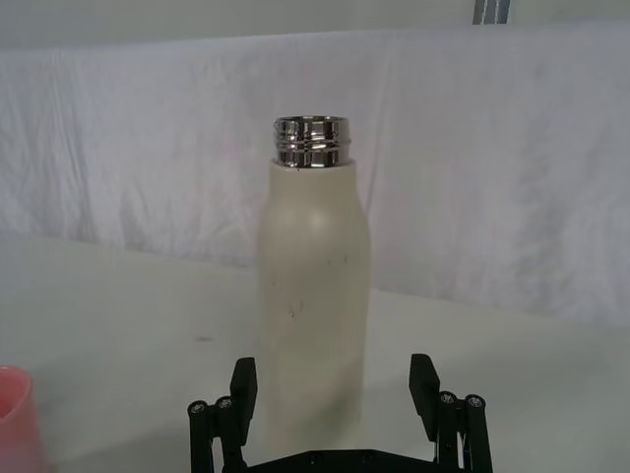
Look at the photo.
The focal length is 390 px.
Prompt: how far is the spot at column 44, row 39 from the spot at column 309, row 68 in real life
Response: 78.0 centimeters.

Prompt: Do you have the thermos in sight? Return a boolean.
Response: True

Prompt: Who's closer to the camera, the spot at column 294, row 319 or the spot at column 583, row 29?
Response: The spot at column 294, row 319.

